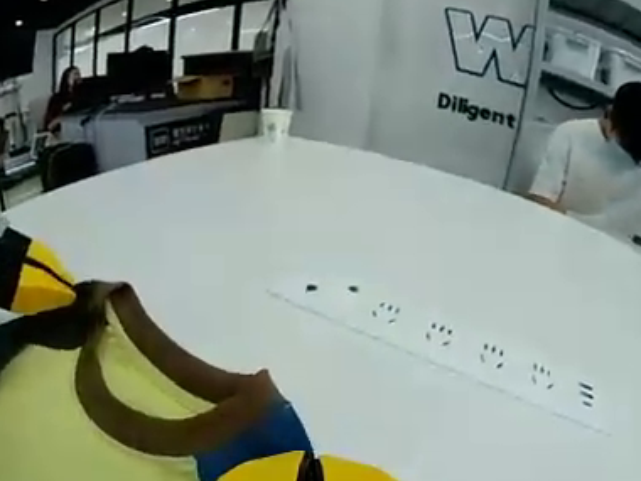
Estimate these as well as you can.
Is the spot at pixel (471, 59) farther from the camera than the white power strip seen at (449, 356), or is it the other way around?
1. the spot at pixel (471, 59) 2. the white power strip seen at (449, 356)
1
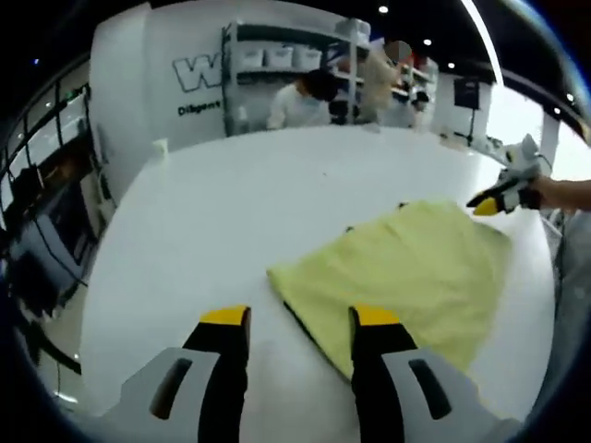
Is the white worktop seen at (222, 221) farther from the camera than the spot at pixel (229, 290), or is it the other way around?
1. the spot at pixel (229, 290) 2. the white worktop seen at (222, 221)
2
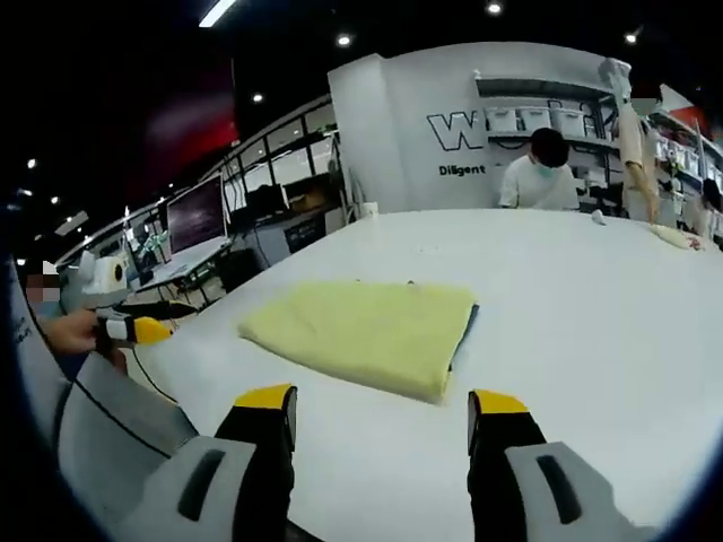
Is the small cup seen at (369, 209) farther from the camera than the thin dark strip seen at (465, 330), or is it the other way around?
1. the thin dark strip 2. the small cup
2
